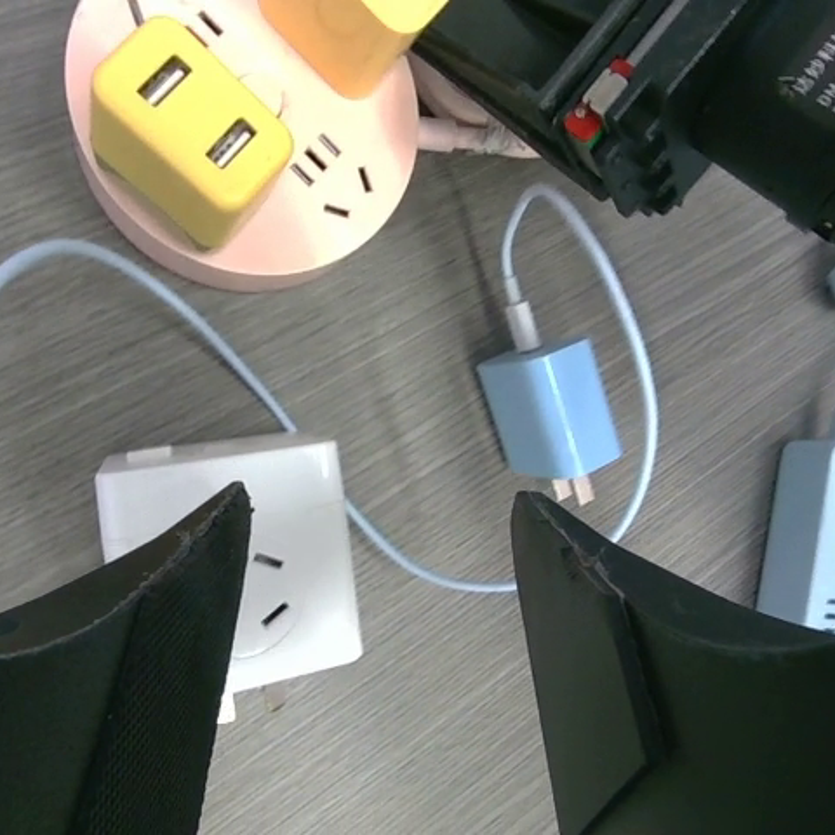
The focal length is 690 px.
Laterally, the yellow two-port USB plug @ (188, 126) lies away from the gripper tips by 4.4 centimetres to the left.
In camera coordinates, the round pink socket @ (366, 209) has a depth of 20.6 centimetres.
The straight-line distance between the gripper tips and the orange-yellow plug @ (350, 39) is 12.4 centimetres.
Measured from the fingertips, the blue charger @ (548, 411) is 8.9 centimetres away.
To bring the tool in line with the white square adapter @ (289, 540), nudge it left.
